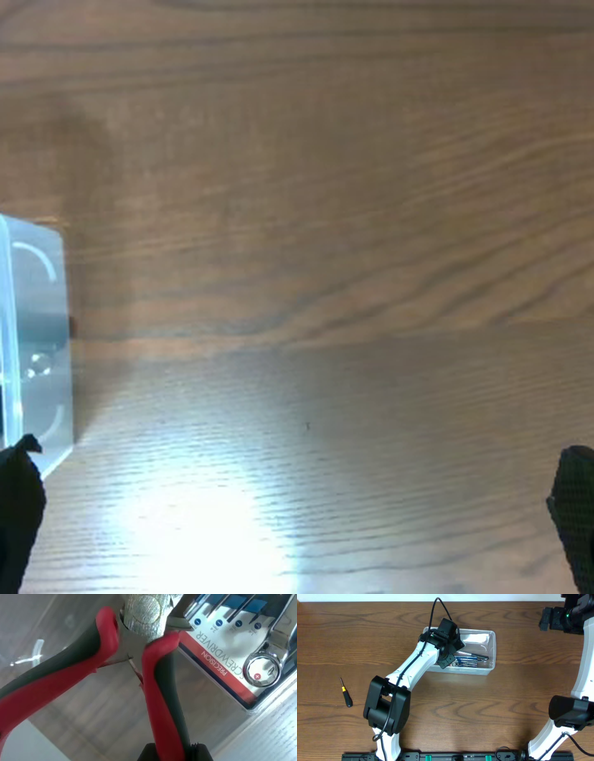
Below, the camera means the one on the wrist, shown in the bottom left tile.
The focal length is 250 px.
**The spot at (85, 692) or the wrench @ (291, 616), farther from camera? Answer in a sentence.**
I'd go with the spot at (85, 692).

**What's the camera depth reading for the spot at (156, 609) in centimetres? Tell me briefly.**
Somewhere near 11.5 cm.

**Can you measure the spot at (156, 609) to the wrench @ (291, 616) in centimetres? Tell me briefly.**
About 8.0 cm apart.

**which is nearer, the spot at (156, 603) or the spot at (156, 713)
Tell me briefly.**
the spot at (156, 713)

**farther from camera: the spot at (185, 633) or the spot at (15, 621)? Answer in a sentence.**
It's the spot at (15, 621).

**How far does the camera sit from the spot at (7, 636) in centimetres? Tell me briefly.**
Somewhere near 20.6 cm.

